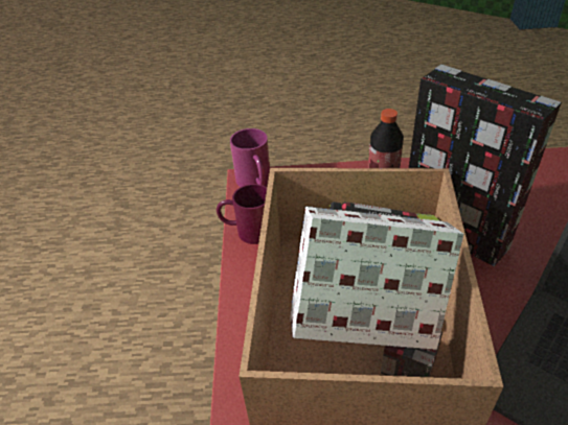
farther object (the box at pixel (482,150) | the mug at pixel (250,159))	The mug
deeper of the bottle at pixel (386,142) and the spot at pixel (509,395)	The bottle at pixel (386,142)
relative depth the spot at pixel (525,322) wrt the spot at pixel (457,407)	20.8 cm
the spot at pixel (156,171)-the spot at pixel (270,310) closer to camera	The spot at pixel (270,310)
the spot at pixel (510,362) camera distance	77.6 cm
